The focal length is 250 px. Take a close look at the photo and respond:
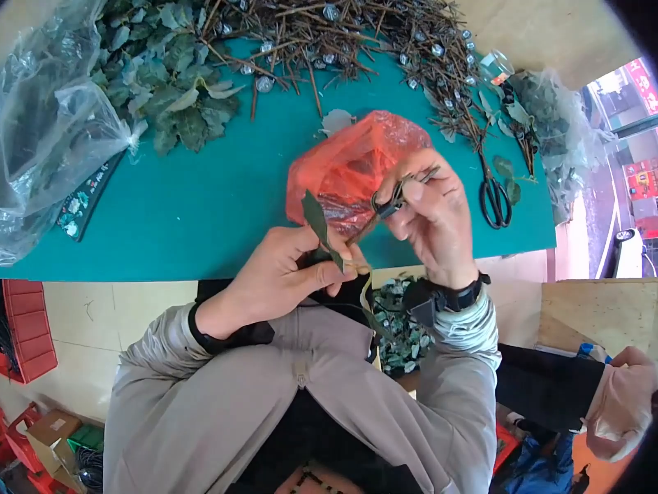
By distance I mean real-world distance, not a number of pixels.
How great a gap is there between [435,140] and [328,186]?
22.9 cm

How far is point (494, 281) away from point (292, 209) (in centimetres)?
167.8

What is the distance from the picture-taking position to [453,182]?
0.190 m

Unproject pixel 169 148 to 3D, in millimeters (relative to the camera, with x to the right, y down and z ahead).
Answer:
(-216, -137, 276)

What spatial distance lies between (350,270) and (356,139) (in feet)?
0.702

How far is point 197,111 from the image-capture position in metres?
0.282

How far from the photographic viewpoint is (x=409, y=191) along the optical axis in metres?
0.175

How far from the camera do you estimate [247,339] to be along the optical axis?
0.253 meters

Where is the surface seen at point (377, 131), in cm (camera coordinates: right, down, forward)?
(7.6, -17.3, 34.8)

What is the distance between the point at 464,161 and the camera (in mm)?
403

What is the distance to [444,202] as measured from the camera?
177 mm

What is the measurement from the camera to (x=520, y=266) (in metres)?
1.451

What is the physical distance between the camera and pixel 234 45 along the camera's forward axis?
1.042 ft

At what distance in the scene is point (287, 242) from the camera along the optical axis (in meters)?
0.192

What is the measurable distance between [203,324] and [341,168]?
0.255 meters

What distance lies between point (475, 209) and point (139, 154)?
1.758 ft

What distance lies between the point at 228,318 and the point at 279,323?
158 millimetres

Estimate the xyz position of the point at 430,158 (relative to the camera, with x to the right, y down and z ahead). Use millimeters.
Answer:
(82, -70, 182)
